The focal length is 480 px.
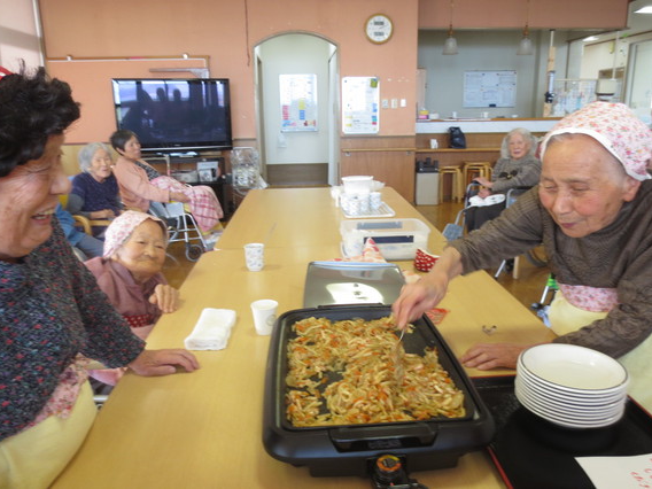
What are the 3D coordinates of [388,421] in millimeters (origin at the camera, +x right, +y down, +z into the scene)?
(116, 329, 894)

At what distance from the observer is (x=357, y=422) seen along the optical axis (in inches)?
36.1

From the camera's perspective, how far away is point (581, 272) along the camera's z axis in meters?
1.33

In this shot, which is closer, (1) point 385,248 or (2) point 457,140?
(1) point 385,248

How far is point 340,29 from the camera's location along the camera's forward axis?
22.3 feet

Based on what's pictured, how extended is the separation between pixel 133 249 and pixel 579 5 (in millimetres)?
8114

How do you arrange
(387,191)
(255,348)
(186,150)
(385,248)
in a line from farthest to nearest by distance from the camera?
(186,150) > (387,191) > (385,248) > (255,348)

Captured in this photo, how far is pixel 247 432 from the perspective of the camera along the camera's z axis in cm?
101

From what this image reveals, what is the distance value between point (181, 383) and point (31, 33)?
22.7 feet

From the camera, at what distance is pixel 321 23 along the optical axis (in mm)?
6763

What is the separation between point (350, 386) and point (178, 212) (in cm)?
412

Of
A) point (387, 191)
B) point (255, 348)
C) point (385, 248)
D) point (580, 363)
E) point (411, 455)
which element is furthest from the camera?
point (387, 191)

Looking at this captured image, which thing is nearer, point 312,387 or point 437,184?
point 312,387

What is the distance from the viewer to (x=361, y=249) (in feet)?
6.76

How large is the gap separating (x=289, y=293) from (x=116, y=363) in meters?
0.66

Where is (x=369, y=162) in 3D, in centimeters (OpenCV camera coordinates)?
(64, -123, 718)

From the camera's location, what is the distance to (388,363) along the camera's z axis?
112 centimetres

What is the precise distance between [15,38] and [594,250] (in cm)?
697

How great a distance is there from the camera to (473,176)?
7.77m

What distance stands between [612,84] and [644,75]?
1.29 m

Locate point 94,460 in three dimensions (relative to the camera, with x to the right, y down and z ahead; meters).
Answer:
(-0.45, 0.42, 0.95)

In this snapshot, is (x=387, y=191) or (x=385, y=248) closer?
(x=385, y=248)

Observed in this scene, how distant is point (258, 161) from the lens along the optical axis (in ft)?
22.5
